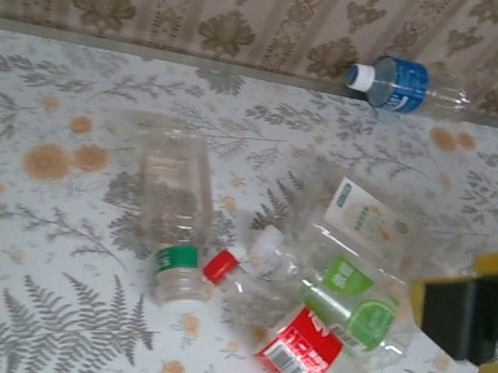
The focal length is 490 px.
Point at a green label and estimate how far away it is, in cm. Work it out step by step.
Location: (178, 257)
Opposite edges: (156, 260), (196, 255)
Span in pixels = sqrt((196 - 156)^2 + (260 - 255)^2) = 40 px
True span ≈ 3.3 cm
Depth = focal length * true span / span in pixels = 490 * 3.3 / 40 = 40.4 cm
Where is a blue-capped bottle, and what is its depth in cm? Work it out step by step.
Location: (399, 85)
Opposite edges: (346, 76), (469, 97)
Span in pixels = sqrt((469 - 346)^2 + (97 - 76)^2) = 125 px
True span ≈ 15.7 cm
Depth = focal length * true span / span in pixels = 490 * 15.7 / 125 = 61.5 cm
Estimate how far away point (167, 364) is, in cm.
40.4
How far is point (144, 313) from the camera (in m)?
0.417
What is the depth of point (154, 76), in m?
0.539
